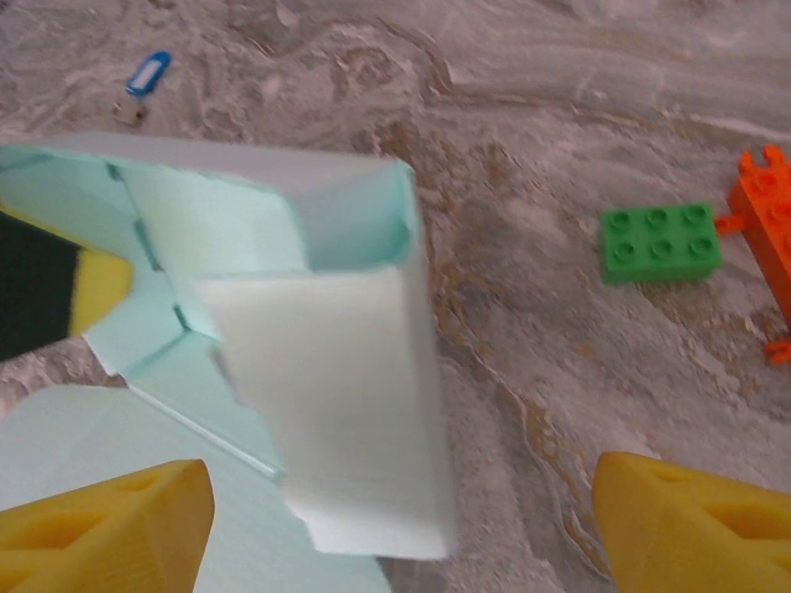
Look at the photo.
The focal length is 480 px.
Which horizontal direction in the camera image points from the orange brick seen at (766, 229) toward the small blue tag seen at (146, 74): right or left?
left

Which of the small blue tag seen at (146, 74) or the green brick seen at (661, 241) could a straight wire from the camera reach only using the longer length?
the small blue tag

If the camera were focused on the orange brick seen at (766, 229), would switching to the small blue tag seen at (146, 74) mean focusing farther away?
yes

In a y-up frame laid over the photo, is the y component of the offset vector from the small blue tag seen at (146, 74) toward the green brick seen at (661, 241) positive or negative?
negative

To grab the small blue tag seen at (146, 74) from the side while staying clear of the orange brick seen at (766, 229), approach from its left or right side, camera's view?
left

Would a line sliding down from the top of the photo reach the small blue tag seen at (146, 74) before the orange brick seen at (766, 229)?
yes

